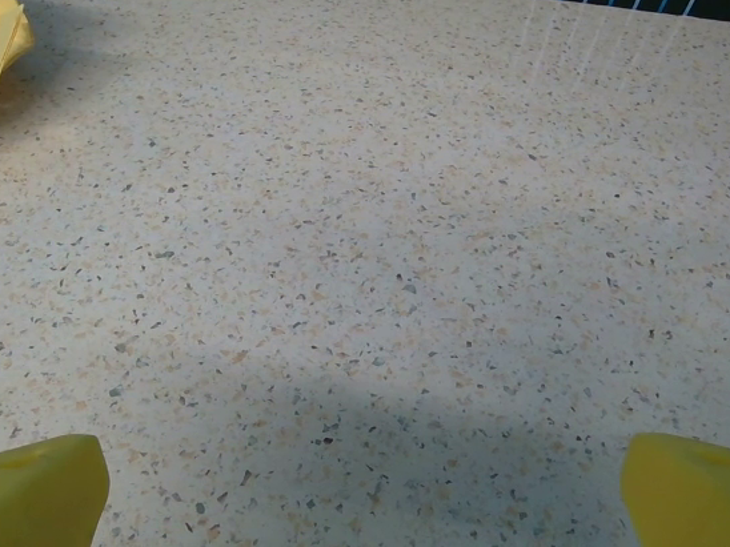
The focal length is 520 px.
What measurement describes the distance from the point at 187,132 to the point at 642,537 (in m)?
0.250

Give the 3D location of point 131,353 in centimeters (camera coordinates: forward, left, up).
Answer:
(18.6, 8.4, -2.9)

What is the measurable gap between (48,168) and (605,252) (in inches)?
10.14

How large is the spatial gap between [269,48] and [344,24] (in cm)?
5.6

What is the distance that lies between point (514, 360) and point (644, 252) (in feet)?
0.284

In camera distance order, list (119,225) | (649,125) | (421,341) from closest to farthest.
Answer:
(421,341)
(119,225)
(649,125)

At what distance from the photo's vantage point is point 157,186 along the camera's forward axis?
23.8 centimetres

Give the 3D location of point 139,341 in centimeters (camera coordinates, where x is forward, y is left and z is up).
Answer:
(18.9, 8.3, -2.5)

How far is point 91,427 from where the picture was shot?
16.9 centimetres

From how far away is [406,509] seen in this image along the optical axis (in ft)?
0.523

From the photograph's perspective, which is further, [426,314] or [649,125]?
[649,125]

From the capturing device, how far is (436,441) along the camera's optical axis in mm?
173

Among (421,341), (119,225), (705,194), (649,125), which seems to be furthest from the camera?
(649,125)

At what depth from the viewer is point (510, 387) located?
0.186 m

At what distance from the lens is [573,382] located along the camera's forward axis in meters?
0.189

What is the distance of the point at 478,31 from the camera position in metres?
0.340

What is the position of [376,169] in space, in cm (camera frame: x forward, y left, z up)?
(25.3, -0.5, 5.0)

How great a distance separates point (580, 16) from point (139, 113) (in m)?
0.299

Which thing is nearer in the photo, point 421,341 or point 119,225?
point 421,341

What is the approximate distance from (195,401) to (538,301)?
0.445 ft

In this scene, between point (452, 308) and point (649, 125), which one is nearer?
point (452, 308)

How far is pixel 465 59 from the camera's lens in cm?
31.8

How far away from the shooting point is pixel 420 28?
33.9 centimetres
